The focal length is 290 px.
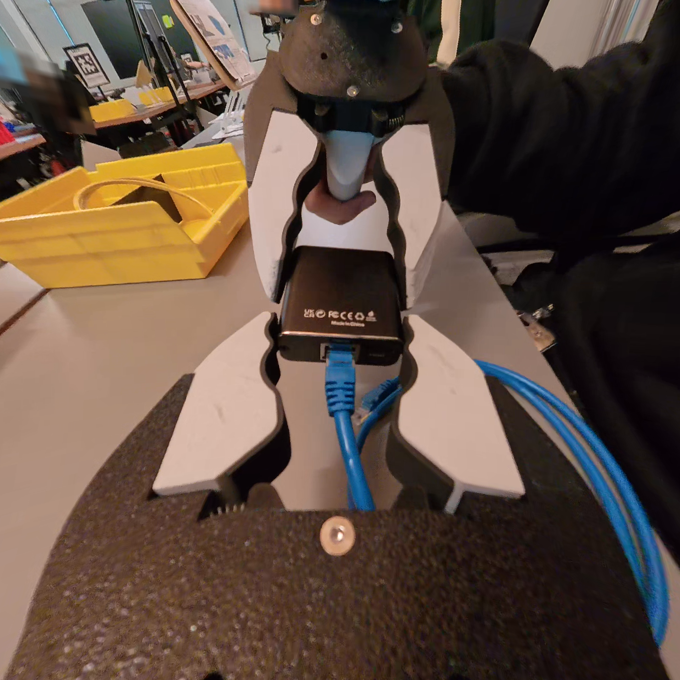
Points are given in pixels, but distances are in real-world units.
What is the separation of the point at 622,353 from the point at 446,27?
0.948m

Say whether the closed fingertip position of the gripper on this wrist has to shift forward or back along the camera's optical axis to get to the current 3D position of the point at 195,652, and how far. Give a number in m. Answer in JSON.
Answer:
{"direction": "back", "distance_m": 0.105}

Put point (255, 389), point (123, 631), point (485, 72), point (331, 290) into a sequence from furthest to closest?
point (485, 72) → point (331, 290) → point (255, 389) → point (123, 631)

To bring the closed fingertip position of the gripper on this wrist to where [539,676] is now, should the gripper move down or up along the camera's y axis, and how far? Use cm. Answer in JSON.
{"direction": "down", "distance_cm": 5.3}

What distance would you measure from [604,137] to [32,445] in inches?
20.89

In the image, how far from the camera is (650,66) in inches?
8.30

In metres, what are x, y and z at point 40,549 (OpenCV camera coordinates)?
(-0.188, 0.132, 0.179)

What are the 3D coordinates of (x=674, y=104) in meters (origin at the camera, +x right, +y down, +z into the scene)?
(0.247, -0.174, 0.210)

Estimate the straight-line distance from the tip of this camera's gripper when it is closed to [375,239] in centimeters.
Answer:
26.4

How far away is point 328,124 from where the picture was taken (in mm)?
151

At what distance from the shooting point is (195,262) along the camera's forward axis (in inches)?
13.75

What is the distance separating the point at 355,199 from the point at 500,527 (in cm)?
19.9

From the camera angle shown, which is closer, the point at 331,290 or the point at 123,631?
the point at 123,631

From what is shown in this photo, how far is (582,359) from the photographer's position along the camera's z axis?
233 mm

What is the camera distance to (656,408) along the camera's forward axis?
0.579 feet

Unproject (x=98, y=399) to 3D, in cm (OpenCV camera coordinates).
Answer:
(-21.8, 5.4, 25.7)

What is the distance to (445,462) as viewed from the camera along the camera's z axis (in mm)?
65

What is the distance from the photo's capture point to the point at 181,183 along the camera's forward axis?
47.2 centimetres

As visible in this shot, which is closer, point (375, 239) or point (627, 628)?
point (627, 628)

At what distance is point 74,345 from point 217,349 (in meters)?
0.333

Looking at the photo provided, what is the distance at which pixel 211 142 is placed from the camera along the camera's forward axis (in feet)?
3.332

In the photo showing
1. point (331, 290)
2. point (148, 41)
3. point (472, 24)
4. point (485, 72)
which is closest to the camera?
point (331, 290)

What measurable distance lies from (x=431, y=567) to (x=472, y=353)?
0.206 metres

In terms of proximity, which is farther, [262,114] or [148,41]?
[148,41]

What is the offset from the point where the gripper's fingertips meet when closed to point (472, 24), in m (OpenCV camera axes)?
(0.363, -0.852, 0.638)

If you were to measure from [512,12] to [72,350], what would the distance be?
1.329m

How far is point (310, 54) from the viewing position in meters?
0.139
